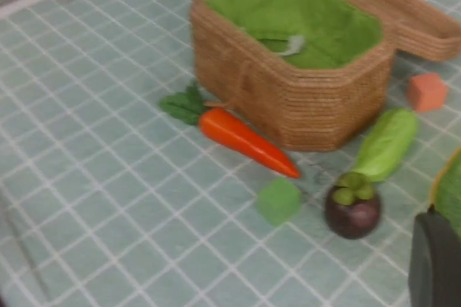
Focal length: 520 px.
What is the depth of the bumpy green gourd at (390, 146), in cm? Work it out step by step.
Actual size ≈ 4.7 cm
Endpoints: (369, 133), (404, 154)
Size in pixels = √((404 − 369)² + (154 − 133)²) = 41 px
Distance = focal length × actual size / size in pixels = 520 × 4.7 / 41 = 59.6 cm
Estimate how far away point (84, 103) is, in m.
0.733
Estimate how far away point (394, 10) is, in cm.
81.5
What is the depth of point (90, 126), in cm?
70.0
